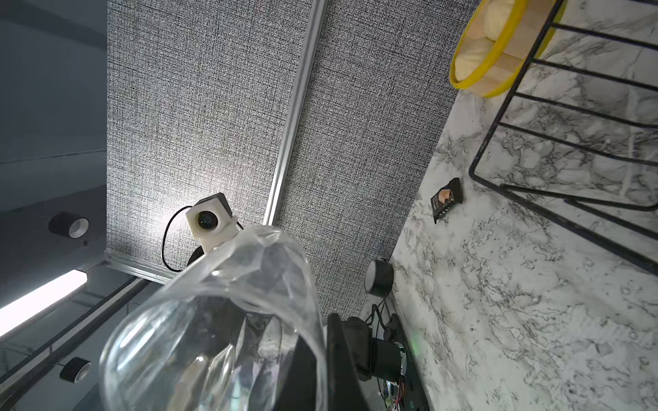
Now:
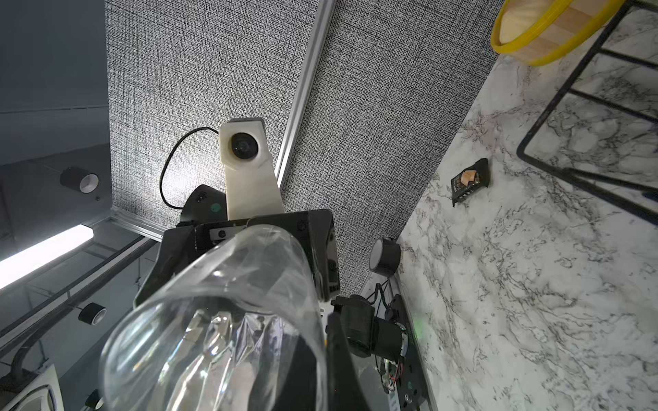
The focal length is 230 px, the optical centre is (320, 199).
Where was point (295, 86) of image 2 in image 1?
[284, 124]
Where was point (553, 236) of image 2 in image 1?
[517, 242]
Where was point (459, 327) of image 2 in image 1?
[451, 338]
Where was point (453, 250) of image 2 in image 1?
[439, 264]
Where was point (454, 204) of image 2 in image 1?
[436, 221]
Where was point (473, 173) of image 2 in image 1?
[448, 191]
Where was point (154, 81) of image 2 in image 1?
[152, 127]
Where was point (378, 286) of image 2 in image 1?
[375, 307]
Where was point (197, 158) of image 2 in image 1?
[193, 194]
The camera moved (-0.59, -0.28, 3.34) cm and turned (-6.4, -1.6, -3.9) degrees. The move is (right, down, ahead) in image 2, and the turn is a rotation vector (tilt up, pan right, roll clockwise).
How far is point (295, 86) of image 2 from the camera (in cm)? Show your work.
Match in image 1: (284, 124)
Lens distortion: small, but non-square pixels can throw off triangulation
Depth by eye ≈ 62.3 cm
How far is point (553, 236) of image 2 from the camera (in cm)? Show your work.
Match in image 1: (517, 242)
Lens distortion: small
Without the rotation = (517, 242) rotated by (6.4, 1.6, 3.9) degrees = (522, 230)
Disparity in x = 522 - 553 = -31 px
Pixels from centre = 522 - 320 = 202 px
Depth = (focal length × move right - pixels from centre × move ahead) / disparity = (230 × (-0.59) - 202 × 3.34) / (-31) = (-135.7 - 674.68) / (-31) = -810.38 / (-31) = 26.1 cm
